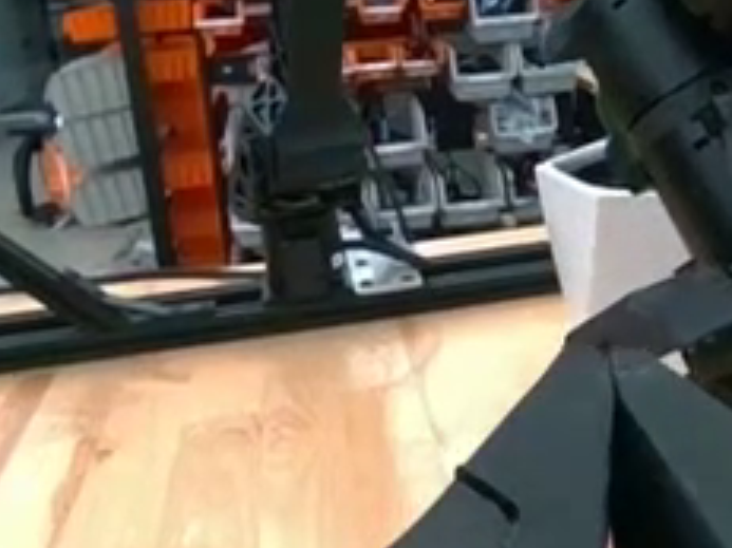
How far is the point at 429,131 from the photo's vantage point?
8.442ft

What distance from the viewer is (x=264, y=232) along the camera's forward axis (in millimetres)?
746

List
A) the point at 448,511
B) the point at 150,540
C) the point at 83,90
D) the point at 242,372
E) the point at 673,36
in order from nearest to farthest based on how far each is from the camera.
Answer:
the point at 448,511 → the point at 673,36 → the point at 150,540 → the point at 242,372 → the point at 83,90

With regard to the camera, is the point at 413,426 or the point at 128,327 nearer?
the point at 413,426

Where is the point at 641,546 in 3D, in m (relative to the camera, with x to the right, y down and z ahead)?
(0.023, 0.023, 0.086)

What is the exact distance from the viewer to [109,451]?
23.53 inches

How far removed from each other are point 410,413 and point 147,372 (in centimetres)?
20.1

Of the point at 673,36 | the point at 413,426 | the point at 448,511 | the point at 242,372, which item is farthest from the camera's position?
the point at 242,372

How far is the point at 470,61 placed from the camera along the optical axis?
244.5 cm

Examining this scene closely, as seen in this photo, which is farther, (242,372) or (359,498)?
(242,372)

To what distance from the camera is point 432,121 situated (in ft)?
8.47

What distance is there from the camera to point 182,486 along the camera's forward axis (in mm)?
545

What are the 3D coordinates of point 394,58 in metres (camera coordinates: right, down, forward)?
(0.075, -0.529, 2.513)

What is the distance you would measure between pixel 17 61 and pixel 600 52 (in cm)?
527.2

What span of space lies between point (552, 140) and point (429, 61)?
36.1cm

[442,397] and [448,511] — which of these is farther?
[442,397]

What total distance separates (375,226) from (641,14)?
491 mm

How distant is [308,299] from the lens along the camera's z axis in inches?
29.61

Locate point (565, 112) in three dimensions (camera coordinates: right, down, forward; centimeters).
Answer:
(47.9, -38.5, 240.3)

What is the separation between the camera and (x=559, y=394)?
9.2 centimetres

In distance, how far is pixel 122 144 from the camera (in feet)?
9.49

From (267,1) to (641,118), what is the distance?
1.255ft

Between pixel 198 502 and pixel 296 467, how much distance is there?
5.3 cm
